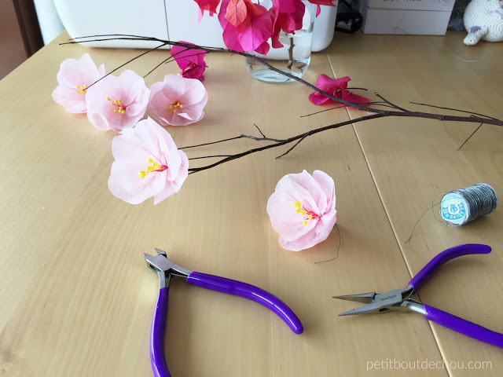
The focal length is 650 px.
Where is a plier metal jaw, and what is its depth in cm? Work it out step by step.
Position in the image: (165, 268)
Endpoints: (143, 254), (185, 280)
Span in the image = √((185 - 143)² + (280 - 254)²) = 49 px
Physical span ≈ 3.3 cm
Depth = focal length × physical span / span in the image = 650 × 3.3 / 49 = 43.8 cm
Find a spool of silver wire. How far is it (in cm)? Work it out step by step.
Position in the image: (468, 204)
Endpoints: (440, 214), (495, 193)
Span in the image = √((495 - 440)² + (214 - 193)²) = 59 px
Physical span ≈ 4.2 cm
Depth = focal length × physical span / span in the image = 650 × 4.2 / 59 = 46.3 cm
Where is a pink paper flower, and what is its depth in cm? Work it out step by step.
Position in the image: (146, 164)
Endpoints: (140, 202), (153, 121)
Span in the image = √((153 - 140)² + (202 - 121)²) = 82 px
Physical span ≈ 5.7 cm
Depth = focal length × physical span / span in the image = 650 × 5.7 / 82 = 45.2 cm
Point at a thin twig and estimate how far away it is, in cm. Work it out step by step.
Position in the image: (278, 142)
Endpoints: (189, 169), (382, 114)
Span in the image = √((382 - 189)² + (169 - 114)²) = 201 px
Physical span ≈ 15.4 cm
Depth = focal length × physical span / span in the image = 650 × 15.4 / 201 = 49.8 cm
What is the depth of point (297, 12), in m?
0.533
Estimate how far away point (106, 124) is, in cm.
56.5
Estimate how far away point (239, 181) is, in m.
0.510
